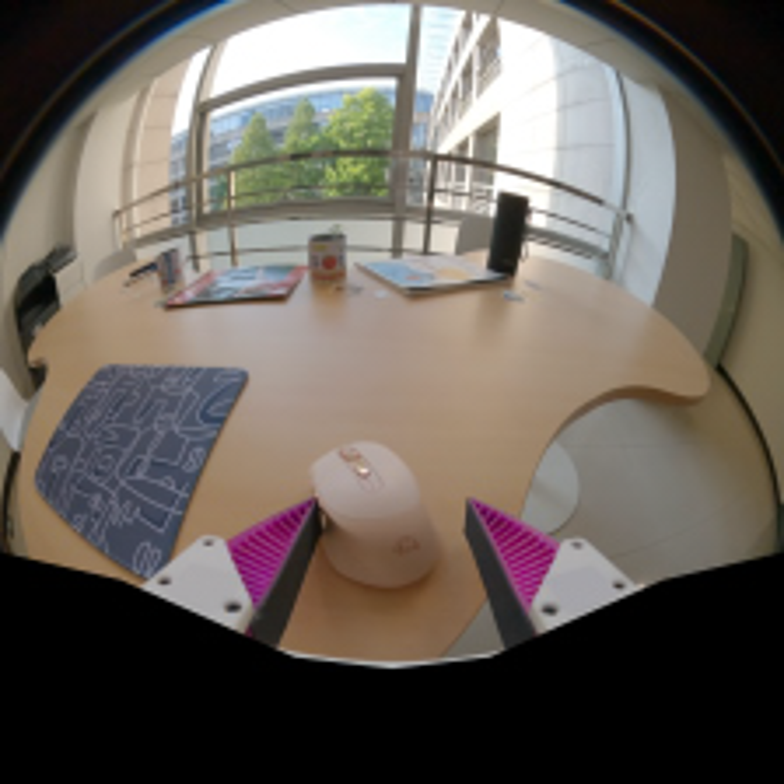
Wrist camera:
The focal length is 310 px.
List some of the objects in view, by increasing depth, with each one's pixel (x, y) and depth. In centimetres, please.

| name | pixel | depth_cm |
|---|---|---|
| printed mug | [327, 253] | 51.5 |
| colorful magazine | [267, 281] | 54.1 |
| printed mug | [169, 267] | 56.1 |
| colorful magazine | [414, 274] | 57.3 |
| black rectangular speaker | [512, 211] | 59.4 |

